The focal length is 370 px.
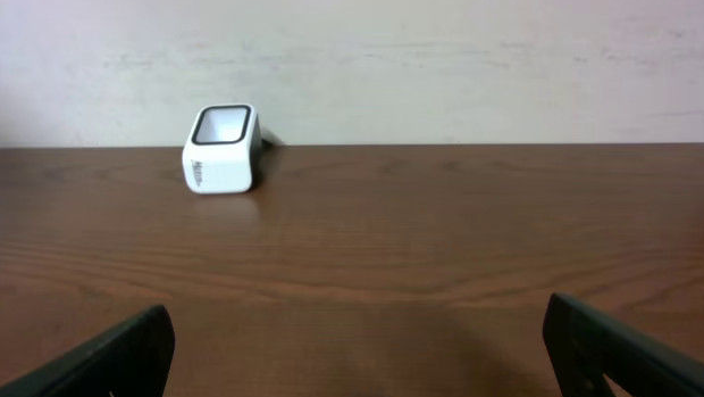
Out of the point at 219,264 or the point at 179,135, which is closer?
the point at 219,264

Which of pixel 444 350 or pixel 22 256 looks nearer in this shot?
pixel 444 350

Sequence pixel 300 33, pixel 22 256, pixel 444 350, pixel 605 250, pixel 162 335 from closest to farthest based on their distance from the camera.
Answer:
pixel 162 335 < pixel 444 350 < pixel 605 250 < pixel 22 256 < pixel 300 33

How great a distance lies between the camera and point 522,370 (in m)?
0.26

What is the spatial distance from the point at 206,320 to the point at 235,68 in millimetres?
394

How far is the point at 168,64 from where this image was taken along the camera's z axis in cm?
56.4

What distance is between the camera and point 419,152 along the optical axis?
0.57 m

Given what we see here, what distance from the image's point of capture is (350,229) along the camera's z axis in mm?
408

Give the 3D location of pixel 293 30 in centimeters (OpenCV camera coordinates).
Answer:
(-8.3, -24.0, 52.4)

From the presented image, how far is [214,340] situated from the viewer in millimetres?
291

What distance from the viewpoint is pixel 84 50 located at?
22.17 inches

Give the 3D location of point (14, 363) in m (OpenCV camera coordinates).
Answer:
(-0.261, 0.128, 0.282)

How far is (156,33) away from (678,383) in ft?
2.14

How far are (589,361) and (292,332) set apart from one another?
9.80 inches

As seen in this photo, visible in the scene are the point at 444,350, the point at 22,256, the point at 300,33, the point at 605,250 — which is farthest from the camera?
the point at 300,33

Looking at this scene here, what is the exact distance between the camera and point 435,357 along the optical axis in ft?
0.89

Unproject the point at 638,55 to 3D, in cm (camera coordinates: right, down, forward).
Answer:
(39.6, -19.7, 50.4)

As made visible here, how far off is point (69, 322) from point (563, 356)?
1.241ft

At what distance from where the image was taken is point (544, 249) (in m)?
0.36

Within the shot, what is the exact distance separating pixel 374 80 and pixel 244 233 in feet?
0.98

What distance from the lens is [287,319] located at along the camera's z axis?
1.007ft

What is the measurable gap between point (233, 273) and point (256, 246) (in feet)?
0.14
